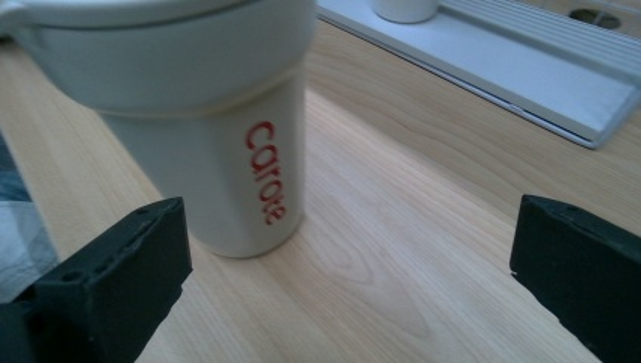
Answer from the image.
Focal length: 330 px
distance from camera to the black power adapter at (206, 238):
Not in this picture
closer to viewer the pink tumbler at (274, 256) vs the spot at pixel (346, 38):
Not in view
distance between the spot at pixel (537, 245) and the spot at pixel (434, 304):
0.102 m
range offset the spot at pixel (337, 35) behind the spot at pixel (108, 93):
0.253 m
